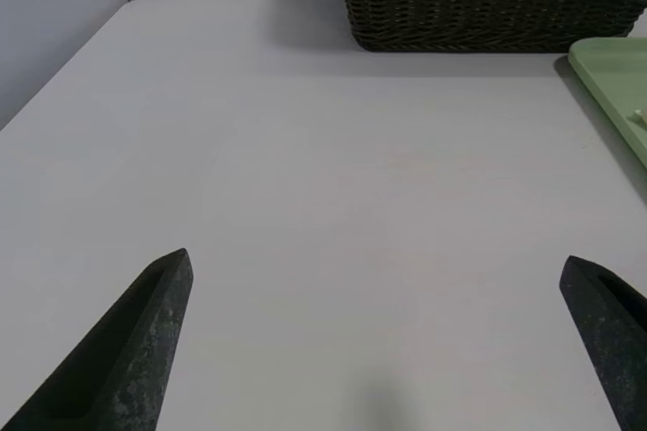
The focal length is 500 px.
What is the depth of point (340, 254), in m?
0.25
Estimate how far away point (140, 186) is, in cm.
29.7
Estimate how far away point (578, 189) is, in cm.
28.9
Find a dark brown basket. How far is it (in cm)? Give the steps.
Position in the image: (459, 25)
Opposite edges: (351, 25), (631, 25)
Span in the image = 631 − 351 = 280 px
Physical span ≈ 23.1 cm
Depth = focal length × physical span ÷ span in the image = 500 × 23.1 ÷ 280 = 41.2 cm
